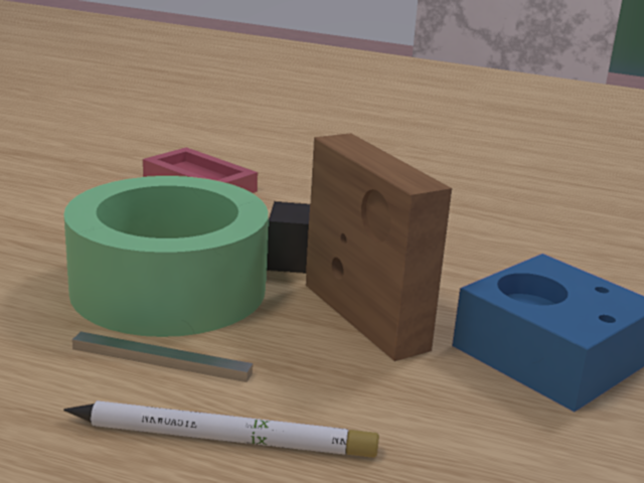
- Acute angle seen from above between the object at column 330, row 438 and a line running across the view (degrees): 7
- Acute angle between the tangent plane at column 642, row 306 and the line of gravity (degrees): 90
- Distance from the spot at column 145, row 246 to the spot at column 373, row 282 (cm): 11.6
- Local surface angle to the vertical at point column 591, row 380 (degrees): 0
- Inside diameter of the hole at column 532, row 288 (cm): 3.7
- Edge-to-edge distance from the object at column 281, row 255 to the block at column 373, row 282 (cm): 0.9
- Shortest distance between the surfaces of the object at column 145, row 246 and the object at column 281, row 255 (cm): 0.6
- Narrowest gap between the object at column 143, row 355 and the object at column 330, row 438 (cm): 3.9
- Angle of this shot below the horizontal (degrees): 24
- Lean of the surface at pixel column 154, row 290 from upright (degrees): 0
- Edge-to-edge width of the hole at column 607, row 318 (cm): 0.8
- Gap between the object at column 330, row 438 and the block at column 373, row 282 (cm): 7.2
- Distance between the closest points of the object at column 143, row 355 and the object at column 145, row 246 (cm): 1.4
